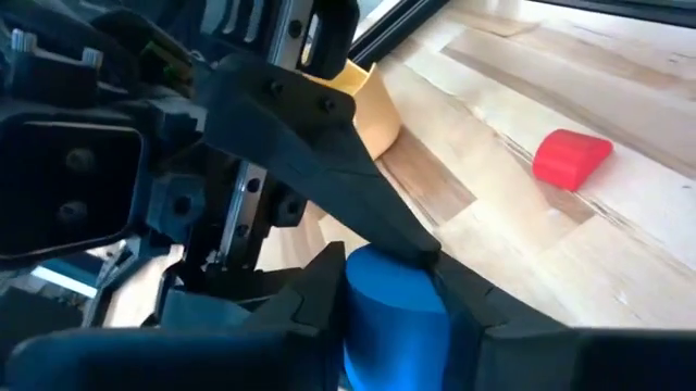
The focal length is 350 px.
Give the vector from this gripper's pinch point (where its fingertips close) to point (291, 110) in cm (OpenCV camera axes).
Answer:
(-2.9, -4.7, 0.2)

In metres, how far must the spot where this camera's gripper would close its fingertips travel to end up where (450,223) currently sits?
0.167

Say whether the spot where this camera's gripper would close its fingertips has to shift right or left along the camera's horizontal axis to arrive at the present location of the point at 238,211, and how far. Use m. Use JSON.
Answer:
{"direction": "left", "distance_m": 0.053}

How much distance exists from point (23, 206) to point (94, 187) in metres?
0.018

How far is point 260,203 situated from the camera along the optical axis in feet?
0.470

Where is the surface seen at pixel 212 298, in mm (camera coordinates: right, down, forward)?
(-46, 33, 118)

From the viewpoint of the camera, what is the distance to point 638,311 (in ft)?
0.550

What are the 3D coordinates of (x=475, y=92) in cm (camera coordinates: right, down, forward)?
(11.9, -10.1, 33.3)

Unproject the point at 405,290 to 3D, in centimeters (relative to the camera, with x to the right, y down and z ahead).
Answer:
(1.3, 2.1, 8.1)

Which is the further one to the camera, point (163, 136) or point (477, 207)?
point (477, 207)

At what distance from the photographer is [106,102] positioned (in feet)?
0.380

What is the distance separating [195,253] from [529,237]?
0.193 metres

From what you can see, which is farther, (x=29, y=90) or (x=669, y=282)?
(x=669, y=282)

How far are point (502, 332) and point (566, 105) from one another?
26.2 centimetres

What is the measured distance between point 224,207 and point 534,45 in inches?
12.60

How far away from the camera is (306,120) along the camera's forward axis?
11.3cm

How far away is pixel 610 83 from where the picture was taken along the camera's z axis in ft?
0.816

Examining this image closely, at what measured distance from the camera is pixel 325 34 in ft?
0.473

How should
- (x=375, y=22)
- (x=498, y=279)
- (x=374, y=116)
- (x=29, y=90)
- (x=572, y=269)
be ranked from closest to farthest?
(x=29, y=90) → (x=572, y=269) → (x=498, y=279) → (x=374, y=116) → (x=375, y=22)

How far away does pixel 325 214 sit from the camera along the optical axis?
14.44 inches

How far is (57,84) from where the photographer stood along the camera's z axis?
10.3 cm

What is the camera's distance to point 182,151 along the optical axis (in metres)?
0.127

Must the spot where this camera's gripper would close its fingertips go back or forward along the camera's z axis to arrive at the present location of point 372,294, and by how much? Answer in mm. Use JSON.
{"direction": "back", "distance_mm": 31}

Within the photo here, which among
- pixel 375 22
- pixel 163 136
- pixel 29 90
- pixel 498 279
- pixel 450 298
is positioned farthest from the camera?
pixel 375 22

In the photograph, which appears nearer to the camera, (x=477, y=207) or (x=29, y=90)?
(x=29, y=90)

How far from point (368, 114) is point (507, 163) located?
4.93 inches

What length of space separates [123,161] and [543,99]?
0.946 ft
